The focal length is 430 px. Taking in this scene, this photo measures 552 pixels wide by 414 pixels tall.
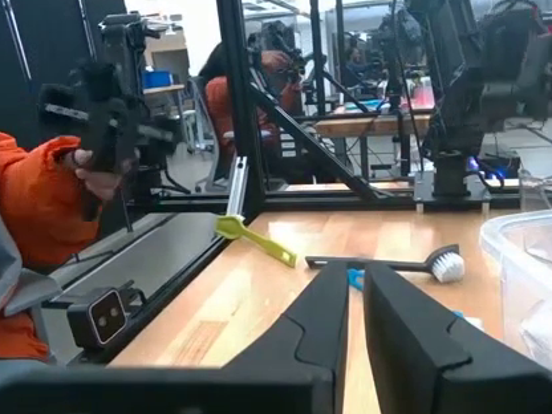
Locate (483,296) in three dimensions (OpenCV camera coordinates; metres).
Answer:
(0.232, 0.100, 0.459)

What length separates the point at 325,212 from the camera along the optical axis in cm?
83.5

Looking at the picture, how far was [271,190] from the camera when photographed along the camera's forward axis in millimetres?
922

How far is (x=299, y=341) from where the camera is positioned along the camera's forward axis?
66mm

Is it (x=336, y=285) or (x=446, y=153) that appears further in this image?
(x=446, y=153)

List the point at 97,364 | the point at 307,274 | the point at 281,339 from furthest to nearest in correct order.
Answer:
the point at 307,274
the point at 97,364
the point at 281,339

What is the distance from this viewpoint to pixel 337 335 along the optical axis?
68 millimetres

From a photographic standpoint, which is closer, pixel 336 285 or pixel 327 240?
pixel 336 285

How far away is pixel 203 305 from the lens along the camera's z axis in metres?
0.530

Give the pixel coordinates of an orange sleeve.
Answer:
(36, 197)

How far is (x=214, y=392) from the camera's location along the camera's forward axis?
35 mm

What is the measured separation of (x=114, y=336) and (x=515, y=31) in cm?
58.0

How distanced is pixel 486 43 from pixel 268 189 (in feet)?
1.645

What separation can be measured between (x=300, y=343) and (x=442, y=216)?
2.371 feet

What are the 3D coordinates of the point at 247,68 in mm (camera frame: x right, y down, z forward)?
(-50, -250, 791)

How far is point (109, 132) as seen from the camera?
1.460ft

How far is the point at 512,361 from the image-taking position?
0.190 ft

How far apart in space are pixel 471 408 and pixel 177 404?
0.035 metres
